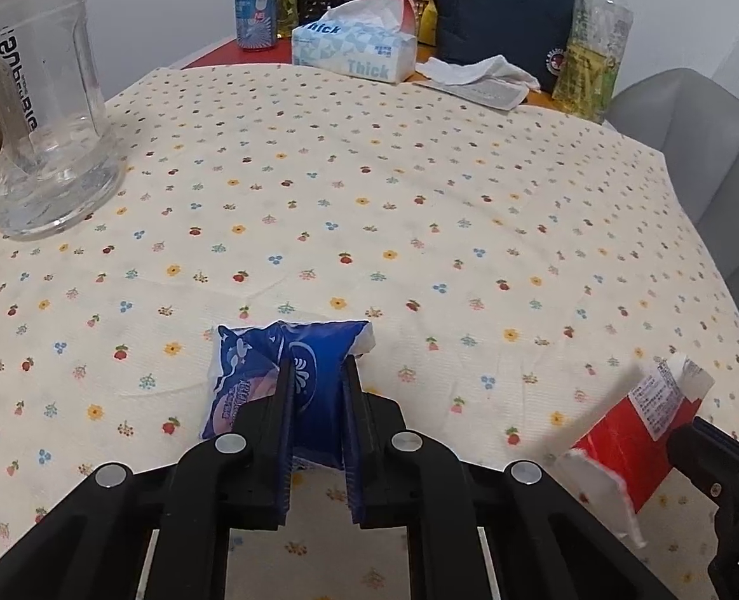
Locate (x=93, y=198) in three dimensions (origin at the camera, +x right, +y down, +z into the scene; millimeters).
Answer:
(-185, -67, 210)

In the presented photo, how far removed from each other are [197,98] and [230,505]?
415 mm

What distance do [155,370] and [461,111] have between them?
374mm

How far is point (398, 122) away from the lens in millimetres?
331

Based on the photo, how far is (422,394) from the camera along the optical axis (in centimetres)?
16.2

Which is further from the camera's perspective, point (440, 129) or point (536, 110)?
point (536, 110)

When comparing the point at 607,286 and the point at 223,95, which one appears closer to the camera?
the point at 607,286

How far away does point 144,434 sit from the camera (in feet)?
0.430

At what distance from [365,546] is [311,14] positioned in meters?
0.778

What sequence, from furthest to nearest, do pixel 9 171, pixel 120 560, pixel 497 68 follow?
pixel 497 68 > pixel 9 171 > pixel 120 560

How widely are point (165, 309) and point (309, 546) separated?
12.7 centimetres

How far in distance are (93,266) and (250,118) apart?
0.205 m

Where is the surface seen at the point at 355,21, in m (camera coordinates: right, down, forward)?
(-0.005, -0.330, 0.382)

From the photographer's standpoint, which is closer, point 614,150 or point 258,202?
point 258,202

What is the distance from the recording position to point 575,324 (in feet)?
0.648

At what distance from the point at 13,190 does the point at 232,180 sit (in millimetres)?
156

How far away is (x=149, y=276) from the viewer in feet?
0.603

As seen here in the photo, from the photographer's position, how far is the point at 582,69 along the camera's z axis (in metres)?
0.402

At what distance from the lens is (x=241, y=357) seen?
0.126 m

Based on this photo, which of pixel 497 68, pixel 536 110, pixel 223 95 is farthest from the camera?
pixel 497 68

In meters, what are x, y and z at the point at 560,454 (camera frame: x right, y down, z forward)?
(0.086, 0.068, 0.148)

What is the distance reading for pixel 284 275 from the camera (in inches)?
7.70

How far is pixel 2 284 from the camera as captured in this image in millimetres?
161
